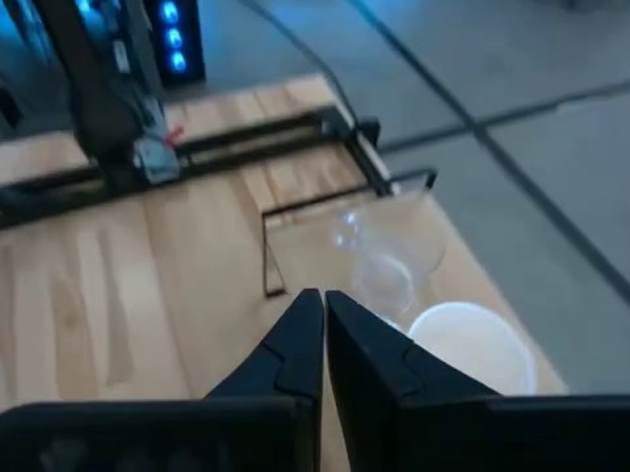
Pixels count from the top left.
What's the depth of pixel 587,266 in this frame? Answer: 165 cm
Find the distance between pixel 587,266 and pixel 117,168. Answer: 169 cm
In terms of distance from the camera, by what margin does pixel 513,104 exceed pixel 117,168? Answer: 156 cm
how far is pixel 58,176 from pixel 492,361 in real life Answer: 64 cm
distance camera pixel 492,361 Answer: 30 cm
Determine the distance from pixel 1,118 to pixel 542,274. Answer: 207 cm
